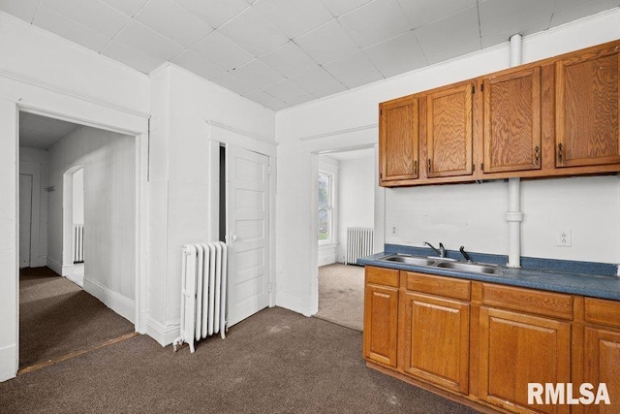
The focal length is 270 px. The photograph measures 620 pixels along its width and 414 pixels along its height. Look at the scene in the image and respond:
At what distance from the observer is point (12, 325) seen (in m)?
2.12

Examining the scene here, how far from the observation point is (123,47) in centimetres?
242

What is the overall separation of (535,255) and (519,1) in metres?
1.87

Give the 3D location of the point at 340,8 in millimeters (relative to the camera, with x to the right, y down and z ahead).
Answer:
(221, -1435, 1954)

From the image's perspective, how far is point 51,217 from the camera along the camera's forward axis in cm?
603

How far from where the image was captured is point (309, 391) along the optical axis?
2057mm

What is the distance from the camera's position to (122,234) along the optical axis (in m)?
3.40

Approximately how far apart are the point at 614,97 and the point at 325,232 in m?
5.63

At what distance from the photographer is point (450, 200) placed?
8.46 feet

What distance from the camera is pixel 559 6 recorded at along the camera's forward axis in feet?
6.22

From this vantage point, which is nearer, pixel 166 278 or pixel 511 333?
pixel 511 333

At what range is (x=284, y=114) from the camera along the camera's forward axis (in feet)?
12.7

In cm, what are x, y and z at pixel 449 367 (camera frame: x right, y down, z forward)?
(100, 116, 195)

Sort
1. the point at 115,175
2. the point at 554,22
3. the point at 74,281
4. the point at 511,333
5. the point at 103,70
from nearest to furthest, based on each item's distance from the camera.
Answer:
the point at 511,333
the point at 554,22
the point at 103,70
the point at 115,175
the point at 74,281

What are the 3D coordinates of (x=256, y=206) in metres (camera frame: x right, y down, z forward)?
(-0.70, -0.01, 3.54)

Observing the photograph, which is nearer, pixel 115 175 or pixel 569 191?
pixel 569 191

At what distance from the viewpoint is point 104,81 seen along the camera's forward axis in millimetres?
2561

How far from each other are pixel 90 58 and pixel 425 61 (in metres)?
3.13

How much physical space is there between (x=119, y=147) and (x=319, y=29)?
2.90 meters

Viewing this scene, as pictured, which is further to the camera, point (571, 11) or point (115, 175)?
point (115, 175)

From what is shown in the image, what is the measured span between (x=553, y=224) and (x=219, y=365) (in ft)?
9.84

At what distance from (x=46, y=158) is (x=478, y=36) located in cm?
850

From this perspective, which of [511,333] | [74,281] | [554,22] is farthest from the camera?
[74,281]
